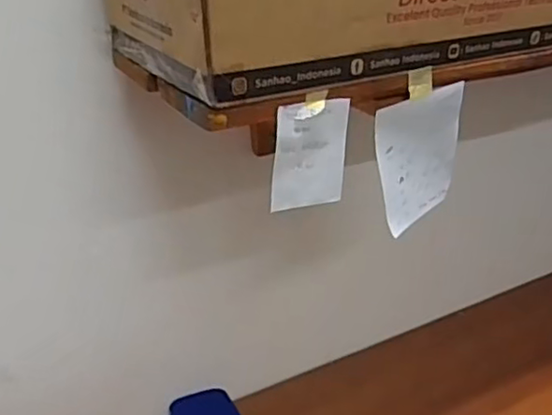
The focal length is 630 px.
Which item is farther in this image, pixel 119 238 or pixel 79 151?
pixel 119 238

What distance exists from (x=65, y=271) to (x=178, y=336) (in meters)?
0.23

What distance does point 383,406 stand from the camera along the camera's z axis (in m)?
1.11

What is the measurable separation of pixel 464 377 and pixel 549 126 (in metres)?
0.67

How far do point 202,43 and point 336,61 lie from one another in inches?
5.02

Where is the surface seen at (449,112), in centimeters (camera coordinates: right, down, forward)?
(18.7, -10.2, 67.1)

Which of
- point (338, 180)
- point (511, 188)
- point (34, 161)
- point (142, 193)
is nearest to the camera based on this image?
point (338, 180)

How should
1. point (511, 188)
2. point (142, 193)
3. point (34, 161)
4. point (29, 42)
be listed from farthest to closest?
1. point (511, 188)
2. point (142, 193)
3. point (34, 161)
4. point (29, 42)

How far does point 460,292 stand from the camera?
1594 millimetres

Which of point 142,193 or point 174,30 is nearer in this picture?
point 174,30

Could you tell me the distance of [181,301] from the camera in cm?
104.5

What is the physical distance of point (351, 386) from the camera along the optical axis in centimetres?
115.0

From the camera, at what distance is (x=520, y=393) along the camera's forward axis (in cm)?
112.9

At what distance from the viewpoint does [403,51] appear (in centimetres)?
60.4

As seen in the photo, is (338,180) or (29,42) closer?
(338,180)

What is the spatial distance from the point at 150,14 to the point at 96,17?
0.20m

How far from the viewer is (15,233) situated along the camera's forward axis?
2.762ft

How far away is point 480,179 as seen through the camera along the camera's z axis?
1513 mm

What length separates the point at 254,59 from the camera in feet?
1.73

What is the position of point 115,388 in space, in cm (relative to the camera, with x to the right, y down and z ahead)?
(-25.7, 29.1, 102.3)

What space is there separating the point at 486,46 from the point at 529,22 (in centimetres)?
6.4

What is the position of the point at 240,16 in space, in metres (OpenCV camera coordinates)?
(-0.028, -0.154, 0.510)

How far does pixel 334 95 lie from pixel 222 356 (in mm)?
651
